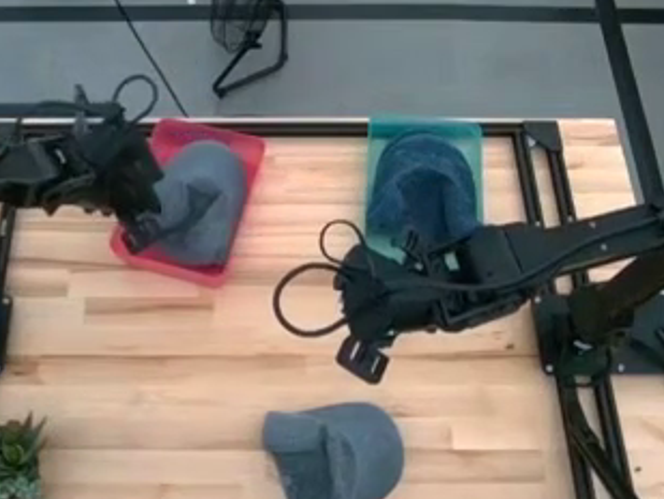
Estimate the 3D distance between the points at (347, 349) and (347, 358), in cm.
0.9
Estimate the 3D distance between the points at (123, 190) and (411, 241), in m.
0.393
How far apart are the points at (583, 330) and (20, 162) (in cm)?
75.1
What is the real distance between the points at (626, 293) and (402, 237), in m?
0.294
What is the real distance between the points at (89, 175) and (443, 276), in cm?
44.3
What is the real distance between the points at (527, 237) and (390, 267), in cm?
15.5
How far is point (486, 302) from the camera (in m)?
0.619
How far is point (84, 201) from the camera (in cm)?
88.6
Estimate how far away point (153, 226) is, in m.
0.950
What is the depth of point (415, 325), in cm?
63.7
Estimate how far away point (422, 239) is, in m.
0.784
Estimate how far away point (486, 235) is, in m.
0.616
